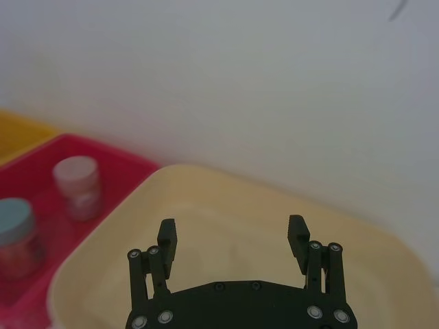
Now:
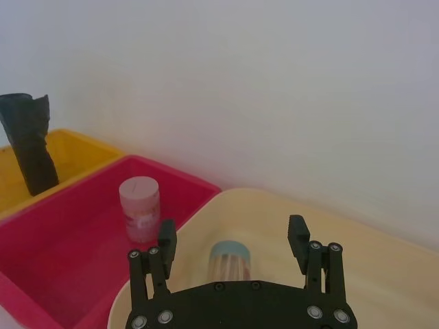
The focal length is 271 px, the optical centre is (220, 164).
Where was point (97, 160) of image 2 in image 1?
[27, 139]
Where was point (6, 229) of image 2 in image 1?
out of view
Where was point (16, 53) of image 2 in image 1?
out of view
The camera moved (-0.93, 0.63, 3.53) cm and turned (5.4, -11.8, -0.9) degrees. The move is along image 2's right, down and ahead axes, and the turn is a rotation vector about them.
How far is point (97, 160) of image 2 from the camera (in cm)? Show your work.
In image 1: (27, 139)
Lens distortion: small
Without the rotation = (27, 139) rotated by (-5.4, 11.8, 0.9) degrees = (102, 164)
Parallax in x = 102 - 97 = 5 px, too small to triangulate
Estimated depth ≈ 47.3 cm
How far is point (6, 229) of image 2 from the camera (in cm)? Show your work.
In image 1: out of view, so can't triangulate
Estimated depth ≈ 29.4 cm
